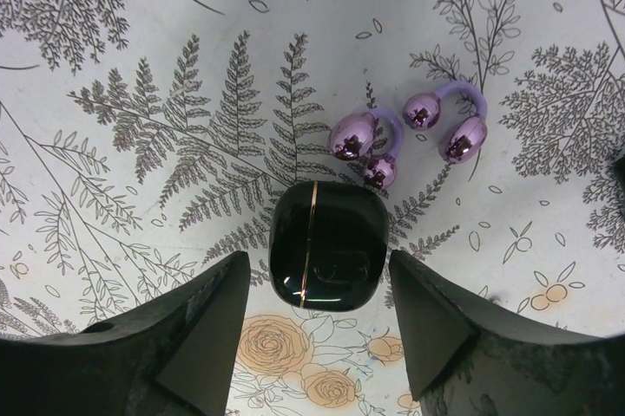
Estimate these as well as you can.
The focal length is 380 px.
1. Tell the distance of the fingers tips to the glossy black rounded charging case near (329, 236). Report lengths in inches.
0.8 in
